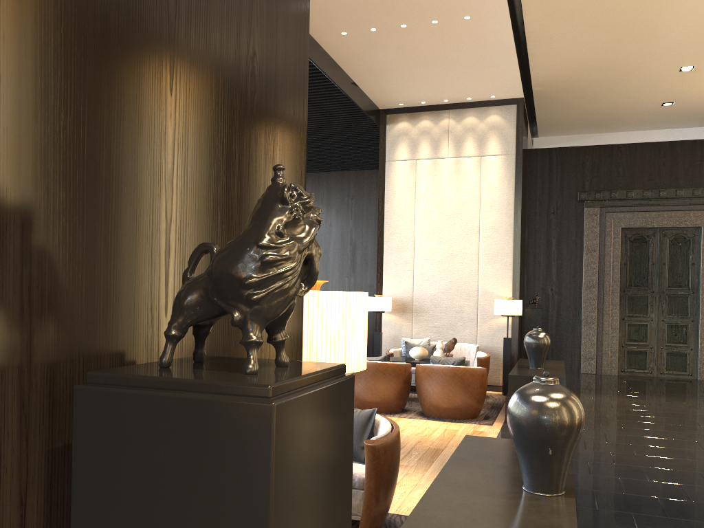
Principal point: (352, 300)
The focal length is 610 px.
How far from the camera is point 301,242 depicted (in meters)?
0.68

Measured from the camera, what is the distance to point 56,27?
68cm

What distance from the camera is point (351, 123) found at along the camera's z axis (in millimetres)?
9236

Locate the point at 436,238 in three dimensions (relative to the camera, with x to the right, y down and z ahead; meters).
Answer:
(1.25, -0.91, 9.02)

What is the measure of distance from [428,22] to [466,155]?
9.18ft

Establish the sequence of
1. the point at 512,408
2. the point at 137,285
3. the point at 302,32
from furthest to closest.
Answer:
the point at 512,408
the point at 302,32
the point at 137,285

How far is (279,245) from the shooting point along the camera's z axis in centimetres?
66

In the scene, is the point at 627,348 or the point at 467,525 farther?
the point at 627,348

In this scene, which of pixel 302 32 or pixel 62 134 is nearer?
pixel 62 134

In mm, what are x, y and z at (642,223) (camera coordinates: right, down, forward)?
(5179, -1372, 10851)

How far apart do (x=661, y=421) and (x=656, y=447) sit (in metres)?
1.37

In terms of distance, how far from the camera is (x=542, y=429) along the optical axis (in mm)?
2388

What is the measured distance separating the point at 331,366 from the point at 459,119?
8744 mm

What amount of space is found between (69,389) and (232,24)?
678 mm

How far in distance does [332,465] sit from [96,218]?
1.37ft

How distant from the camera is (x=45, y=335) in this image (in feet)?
2.23

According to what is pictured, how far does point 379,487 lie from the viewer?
10.5ft

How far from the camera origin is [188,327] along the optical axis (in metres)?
0.71

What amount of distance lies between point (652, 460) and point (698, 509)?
1.19 m

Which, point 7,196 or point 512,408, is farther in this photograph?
point 512,408

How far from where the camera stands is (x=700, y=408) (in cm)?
762

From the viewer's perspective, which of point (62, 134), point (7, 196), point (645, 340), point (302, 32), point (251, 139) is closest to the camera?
point (7, 196)

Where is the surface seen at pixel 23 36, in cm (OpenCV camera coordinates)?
(-35, -28, 64)
